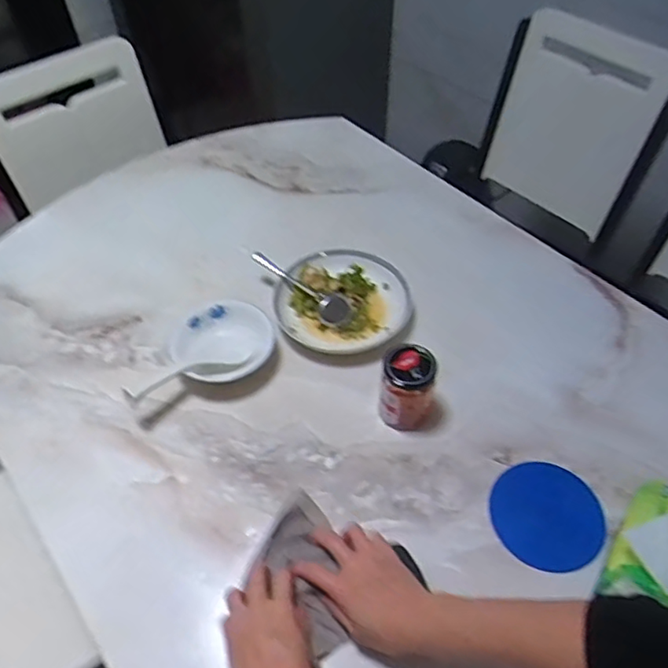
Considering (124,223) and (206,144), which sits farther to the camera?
(206,144)

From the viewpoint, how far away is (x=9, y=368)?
83.9 centimetres

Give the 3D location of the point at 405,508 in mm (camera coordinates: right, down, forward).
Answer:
(85, 207, 687)

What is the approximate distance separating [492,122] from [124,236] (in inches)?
45.71

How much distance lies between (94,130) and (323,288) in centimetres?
68.2

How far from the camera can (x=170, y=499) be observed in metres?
0.70

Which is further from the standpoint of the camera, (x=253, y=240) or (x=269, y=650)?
(x=253, y=240)

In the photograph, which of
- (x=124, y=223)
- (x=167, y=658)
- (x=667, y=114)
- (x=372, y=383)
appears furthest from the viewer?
(x=667, y=114)

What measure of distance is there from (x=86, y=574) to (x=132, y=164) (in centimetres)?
77.3

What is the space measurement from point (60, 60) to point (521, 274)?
3.176 ft

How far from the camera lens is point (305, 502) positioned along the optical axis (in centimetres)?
67.5

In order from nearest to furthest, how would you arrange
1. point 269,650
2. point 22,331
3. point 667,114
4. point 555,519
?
1. point 269,650
2. point 555,519
3. point 22,331
4. point 667,114

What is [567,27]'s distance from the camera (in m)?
1.16

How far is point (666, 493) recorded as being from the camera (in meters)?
0.61

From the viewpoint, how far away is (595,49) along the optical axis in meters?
1.19

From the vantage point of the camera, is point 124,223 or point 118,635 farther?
point 124,223

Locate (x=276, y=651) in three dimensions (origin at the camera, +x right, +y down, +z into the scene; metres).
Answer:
(-0.052, 0.286, 0.521)

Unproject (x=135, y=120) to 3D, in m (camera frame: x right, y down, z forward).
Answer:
(-0.428, -0.460, 1.247)

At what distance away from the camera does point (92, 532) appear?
26.43 inches

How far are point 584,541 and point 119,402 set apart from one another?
2.003ft

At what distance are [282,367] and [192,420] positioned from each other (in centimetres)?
14.3

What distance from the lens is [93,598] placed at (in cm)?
63.1

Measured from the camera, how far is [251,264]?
3.099ft
